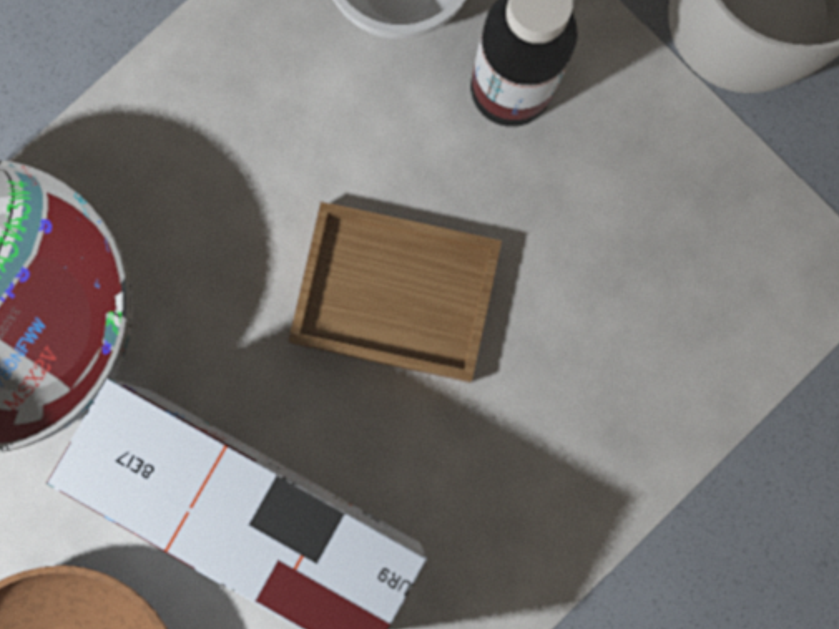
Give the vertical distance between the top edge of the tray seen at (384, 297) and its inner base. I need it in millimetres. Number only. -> 10
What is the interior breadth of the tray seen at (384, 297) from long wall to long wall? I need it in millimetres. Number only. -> 71
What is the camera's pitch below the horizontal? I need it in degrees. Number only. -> 82
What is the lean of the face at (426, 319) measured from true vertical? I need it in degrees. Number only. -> 90
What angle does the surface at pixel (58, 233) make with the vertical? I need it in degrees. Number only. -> 40
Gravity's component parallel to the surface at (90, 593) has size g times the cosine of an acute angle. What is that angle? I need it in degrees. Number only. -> 50
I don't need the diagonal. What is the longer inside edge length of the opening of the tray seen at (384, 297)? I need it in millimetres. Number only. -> 94
